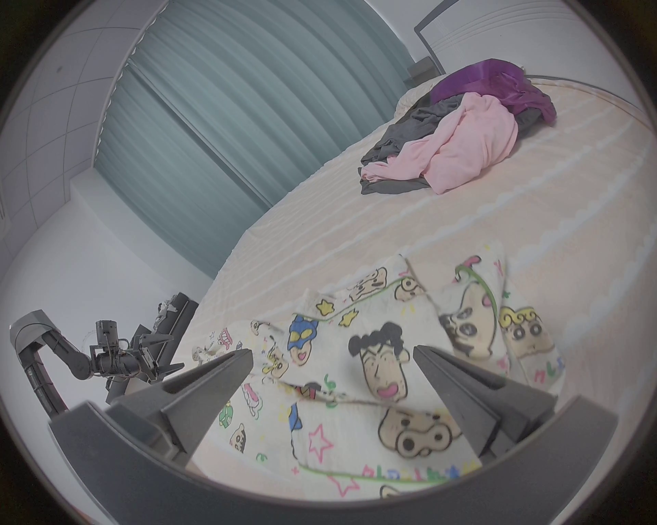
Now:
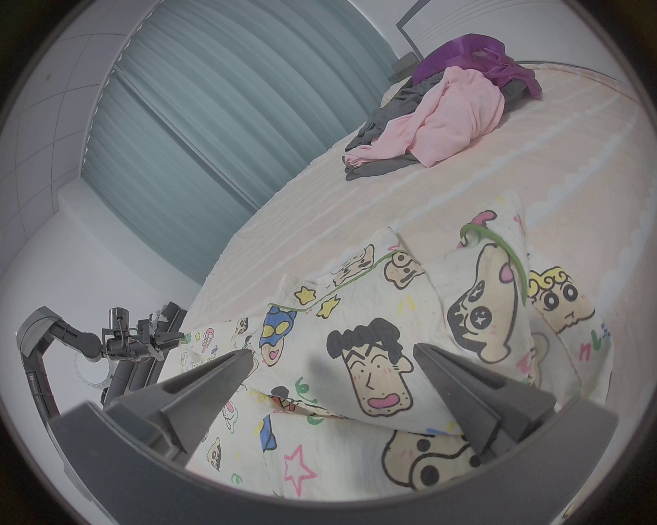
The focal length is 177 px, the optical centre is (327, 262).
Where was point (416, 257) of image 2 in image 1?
[421, 283]
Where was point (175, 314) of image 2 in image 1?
[183, 304]
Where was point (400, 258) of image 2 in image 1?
[408, 284]
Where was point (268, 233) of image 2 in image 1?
[283, 236]
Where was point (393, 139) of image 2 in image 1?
[408, 162]
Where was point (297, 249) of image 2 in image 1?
[315, 259]
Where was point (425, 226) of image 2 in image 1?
[430, 255]
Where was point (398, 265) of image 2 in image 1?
[406, 289]
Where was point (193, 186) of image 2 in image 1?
[207, 181]
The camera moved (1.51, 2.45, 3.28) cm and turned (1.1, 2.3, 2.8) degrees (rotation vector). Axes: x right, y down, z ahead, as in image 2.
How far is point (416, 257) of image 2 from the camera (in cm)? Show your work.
Same point in image 1: (421, 283)
Lens distortion: too large to triangulate
Depth ≈ 13.4 cm
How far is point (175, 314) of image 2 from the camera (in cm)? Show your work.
Same point in image 1: (183, 304)
Lens distortion: too large to triangulate
Depth ≈ 174.3 cm
